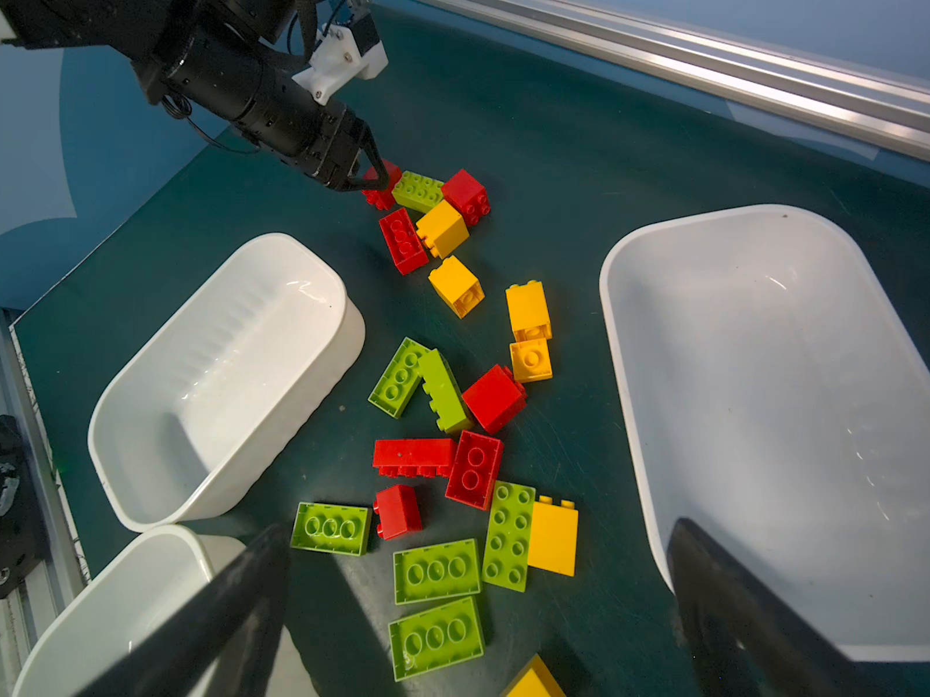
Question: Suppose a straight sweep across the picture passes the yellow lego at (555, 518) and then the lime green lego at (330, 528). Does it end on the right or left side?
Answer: left

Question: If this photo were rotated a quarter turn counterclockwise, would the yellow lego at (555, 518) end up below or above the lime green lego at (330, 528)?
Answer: above

